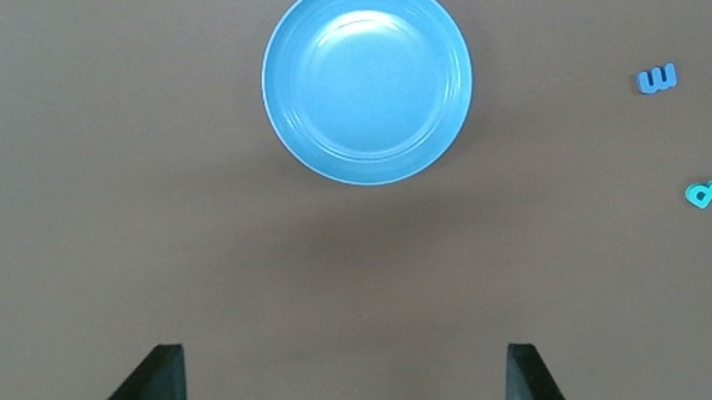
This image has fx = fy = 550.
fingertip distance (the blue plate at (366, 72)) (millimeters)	391
